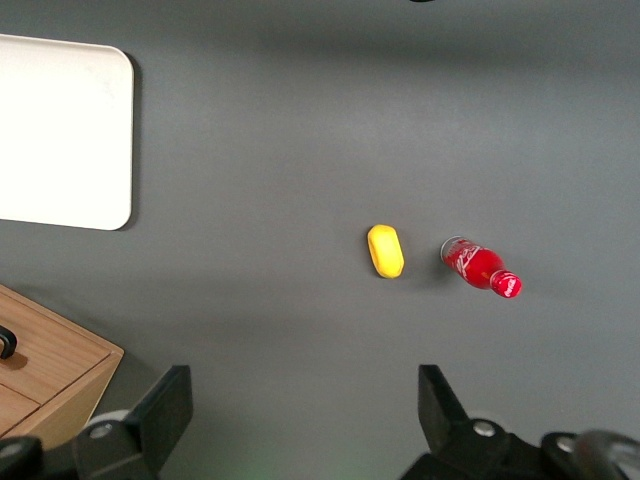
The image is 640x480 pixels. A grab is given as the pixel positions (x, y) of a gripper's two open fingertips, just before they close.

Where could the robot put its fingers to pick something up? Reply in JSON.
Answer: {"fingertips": [[363, 255], [404, 243]]}

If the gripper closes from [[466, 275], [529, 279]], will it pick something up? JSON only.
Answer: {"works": true}

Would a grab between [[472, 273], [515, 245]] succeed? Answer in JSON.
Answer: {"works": false, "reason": "slips"}

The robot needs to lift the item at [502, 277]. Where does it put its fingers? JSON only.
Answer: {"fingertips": [[482, 294], [506, 259]]}

